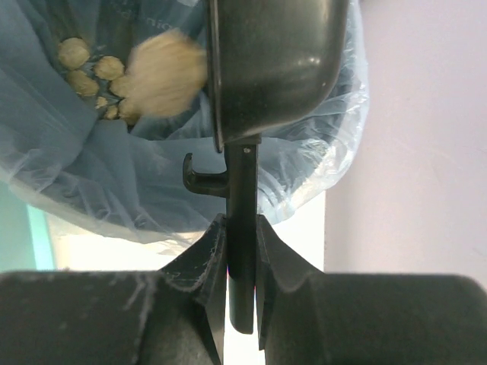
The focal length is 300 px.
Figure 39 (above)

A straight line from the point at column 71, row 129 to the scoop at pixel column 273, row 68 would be fifteen centimetres long.
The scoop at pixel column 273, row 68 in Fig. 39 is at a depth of eight centimetres.
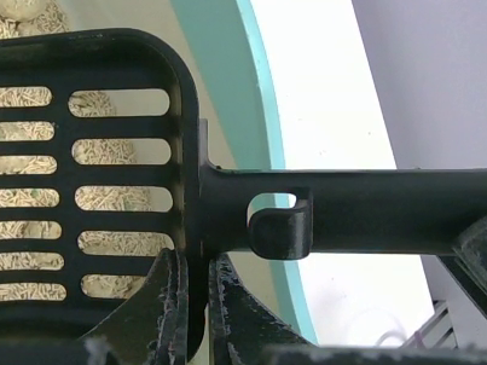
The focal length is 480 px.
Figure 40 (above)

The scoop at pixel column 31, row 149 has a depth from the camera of fifteen centimetres.
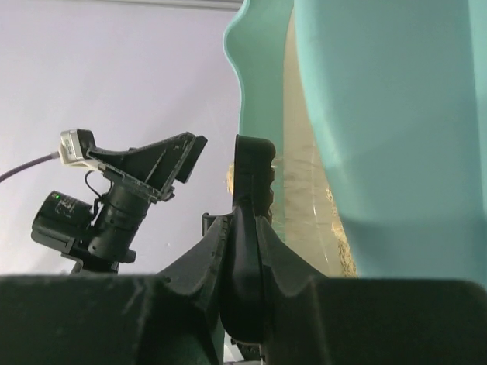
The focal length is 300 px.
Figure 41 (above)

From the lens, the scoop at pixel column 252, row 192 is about eighteen centimetres away.
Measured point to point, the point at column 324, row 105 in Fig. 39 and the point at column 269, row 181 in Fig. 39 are seven centimetres apart.
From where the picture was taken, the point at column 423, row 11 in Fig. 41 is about thirteen centimetres away.
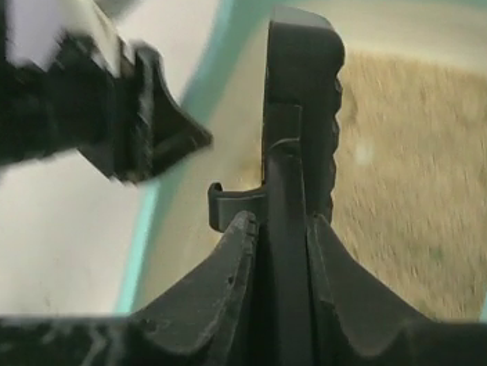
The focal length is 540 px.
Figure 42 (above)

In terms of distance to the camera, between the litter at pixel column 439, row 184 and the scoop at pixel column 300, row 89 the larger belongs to the litter.
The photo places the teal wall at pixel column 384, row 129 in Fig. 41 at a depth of thirteen centimetres.
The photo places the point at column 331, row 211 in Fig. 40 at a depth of thirteen centimetres.
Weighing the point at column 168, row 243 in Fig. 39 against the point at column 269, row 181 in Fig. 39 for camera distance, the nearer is the point at column 168, row 243 in Fig. 39.
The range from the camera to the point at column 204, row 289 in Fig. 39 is six centimetres.
